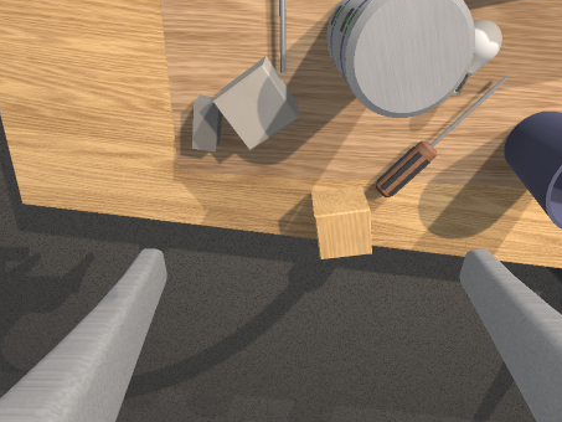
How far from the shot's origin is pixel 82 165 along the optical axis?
36.0 centimetres

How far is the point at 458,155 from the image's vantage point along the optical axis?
1.144 ft

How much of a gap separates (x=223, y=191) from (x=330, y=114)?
0.126 meters

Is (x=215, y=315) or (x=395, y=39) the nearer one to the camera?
(x=395, y=39)

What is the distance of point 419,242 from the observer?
1.304 feet

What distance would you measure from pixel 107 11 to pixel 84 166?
0.142 m

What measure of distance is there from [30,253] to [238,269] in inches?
28.44

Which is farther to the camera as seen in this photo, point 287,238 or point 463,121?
point 287,238

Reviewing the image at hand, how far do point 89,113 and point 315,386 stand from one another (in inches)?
61.74

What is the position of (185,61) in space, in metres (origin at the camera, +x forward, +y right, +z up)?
(0.312, -0.079, 0.124)

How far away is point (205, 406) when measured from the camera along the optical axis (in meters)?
1.704

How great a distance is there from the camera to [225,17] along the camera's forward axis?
0.295 m

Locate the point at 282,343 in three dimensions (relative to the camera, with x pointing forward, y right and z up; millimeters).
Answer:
(1485, 5, -525)

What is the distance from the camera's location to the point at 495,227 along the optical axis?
1.268 ft

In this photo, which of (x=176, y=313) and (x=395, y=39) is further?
(x=176, y=313)

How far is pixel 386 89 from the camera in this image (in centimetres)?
20.2

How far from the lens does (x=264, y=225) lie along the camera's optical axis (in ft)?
1.280
